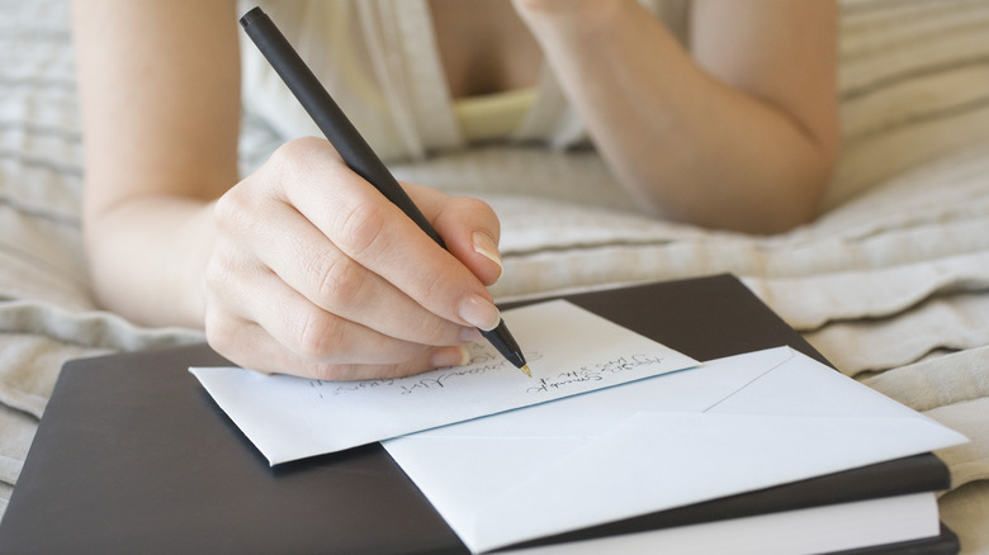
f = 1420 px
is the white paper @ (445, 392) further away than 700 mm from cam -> No.
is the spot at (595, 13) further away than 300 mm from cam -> Yes.
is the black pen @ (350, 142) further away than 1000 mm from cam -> No.
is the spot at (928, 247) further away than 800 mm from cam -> No.
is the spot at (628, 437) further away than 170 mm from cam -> Yes.
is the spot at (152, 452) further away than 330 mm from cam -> Yes.
